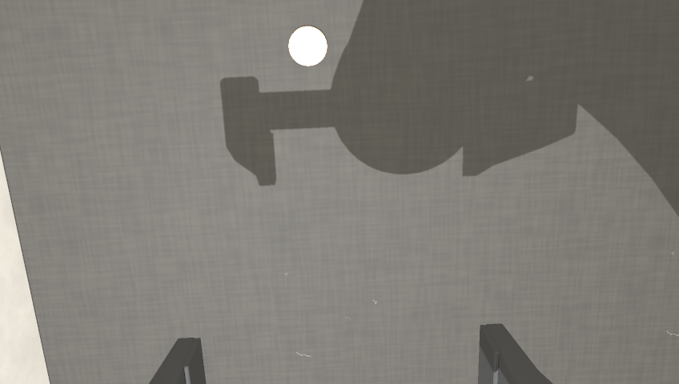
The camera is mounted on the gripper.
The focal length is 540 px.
Q1. the depth at the surface at (36, 271)?
A1. about 13.0in

Q2. How much distance separates the camera from the coin near (307, 46)?
A2. about 11.7in

Q3. Say which is nearer to the lens: the surface at (23, 378) or the surface at (176, 246).
A3. the surface at (176, 246)

